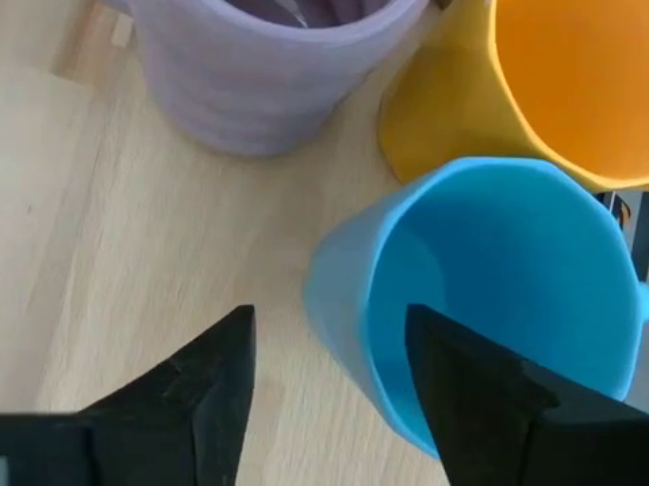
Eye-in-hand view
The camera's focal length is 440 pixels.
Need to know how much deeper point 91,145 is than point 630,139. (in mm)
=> 66 mm
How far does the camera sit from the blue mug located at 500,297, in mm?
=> 171 mm
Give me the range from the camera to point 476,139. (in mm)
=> 151 mm
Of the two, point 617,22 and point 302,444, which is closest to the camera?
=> Point 617,22
